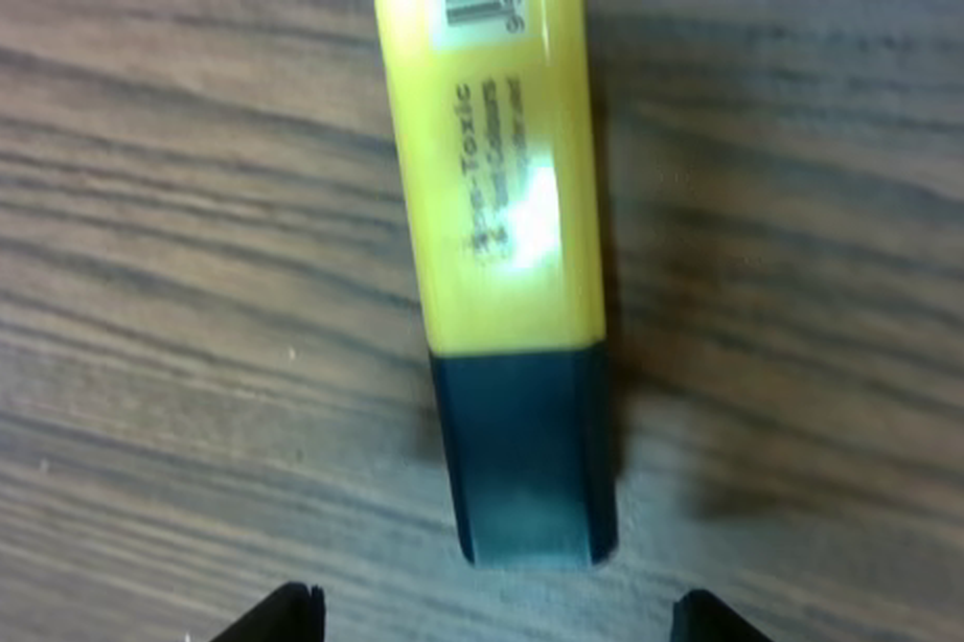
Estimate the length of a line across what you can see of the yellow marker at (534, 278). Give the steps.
Physical size ≈ 2.3 cm
Edge pixels: (422, 287), (601, 274)
Size in pixels = √((601 - 422)² + (287 - 274)²) = 179 px
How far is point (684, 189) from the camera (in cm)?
9.4
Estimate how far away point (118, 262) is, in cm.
11.4
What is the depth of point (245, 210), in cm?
10.7
